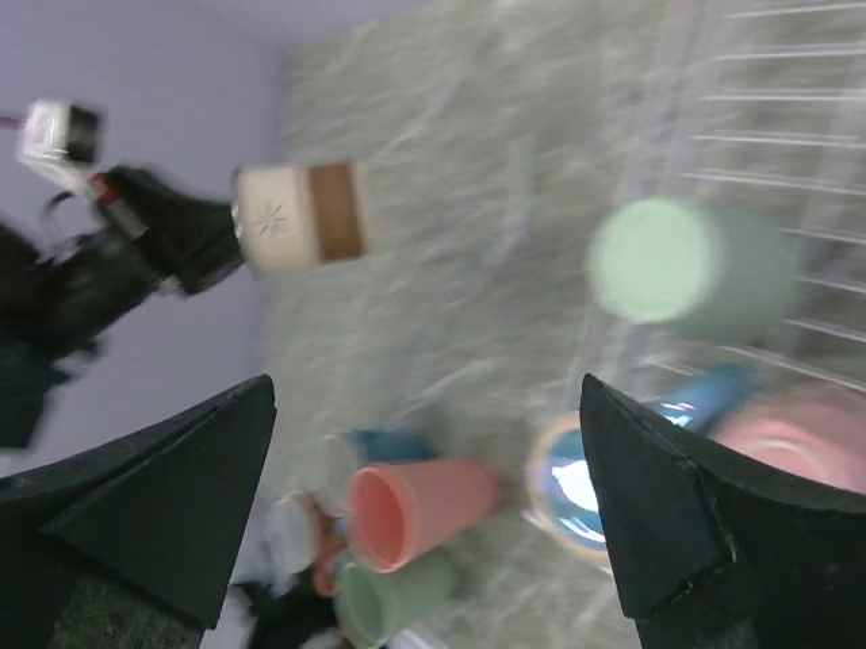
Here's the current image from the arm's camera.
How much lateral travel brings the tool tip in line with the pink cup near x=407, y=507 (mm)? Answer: left 24
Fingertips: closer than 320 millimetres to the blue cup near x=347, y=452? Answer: Nope.
